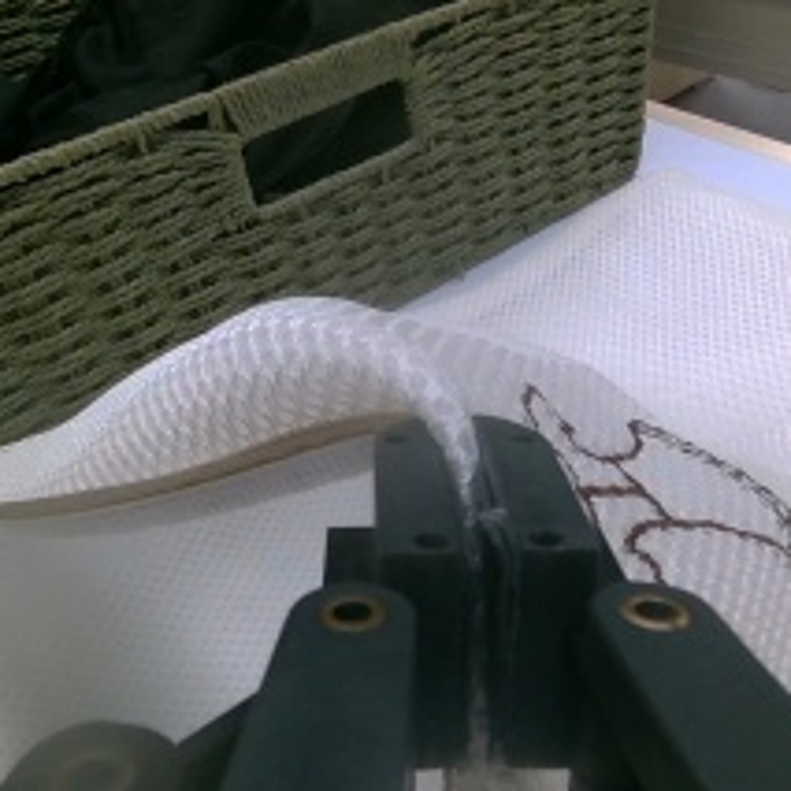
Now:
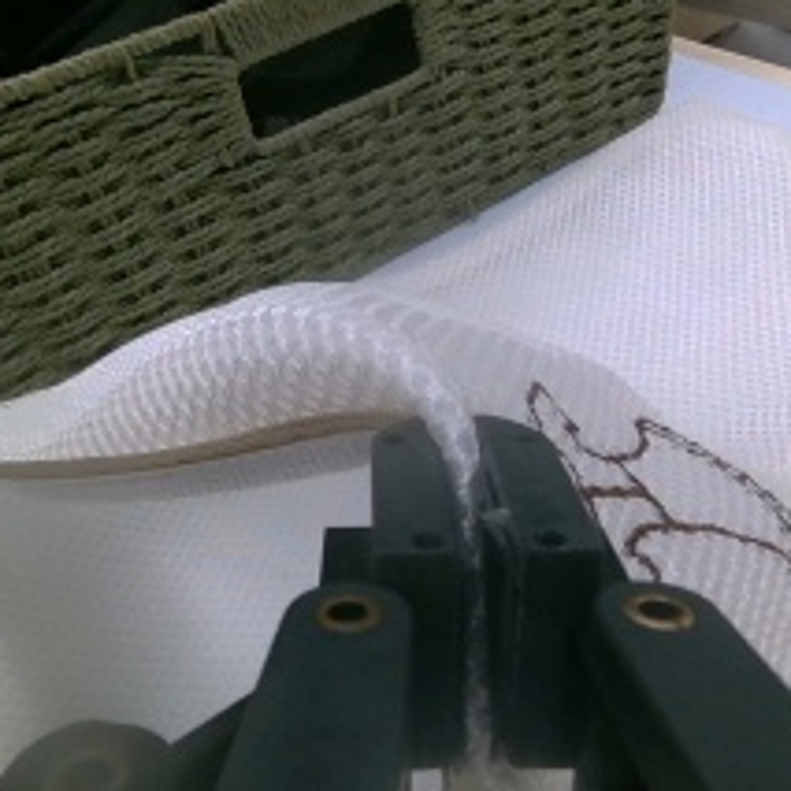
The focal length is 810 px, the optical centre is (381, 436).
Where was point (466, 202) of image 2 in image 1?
[453, 261]
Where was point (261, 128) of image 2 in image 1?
[261, 196]
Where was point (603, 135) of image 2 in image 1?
[582, 198]
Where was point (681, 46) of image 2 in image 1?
[654, 111]
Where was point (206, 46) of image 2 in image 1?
[212, 122]
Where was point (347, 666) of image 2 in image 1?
on the gripper
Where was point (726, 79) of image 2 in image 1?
[697, 146]
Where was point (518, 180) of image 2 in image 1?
[503, 240]
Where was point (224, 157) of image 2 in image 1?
[227, 223]
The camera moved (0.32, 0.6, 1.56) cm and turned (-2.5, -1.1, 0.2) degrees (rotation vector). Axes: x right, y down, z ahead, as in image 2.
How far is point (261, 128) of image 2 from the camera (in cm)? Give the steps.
Same point in image 1: (261, 196)
Lens distortion: small
Corrected for the turn = (261, 196) rotated by (2.5, 1.1, -0.2) degrees = (274, 158)
Disparity in y = 158 − 128 = 30 px
Pixels from centre = 158 − 436 = -278 px
Depth = (focal length × move down − pixels from centre × move ahead) / disparity = (810 × 0.6 − (-278) × 1.56) / 30 = (486 − (-433.68)) / 30 = 919.68 / 30 = 30.7 cm
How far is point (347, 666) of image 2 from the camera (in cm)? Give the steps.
Same point in image 1: it moves with the camera, so can't triangulate
Depth by eye ≈ 6.6 cm
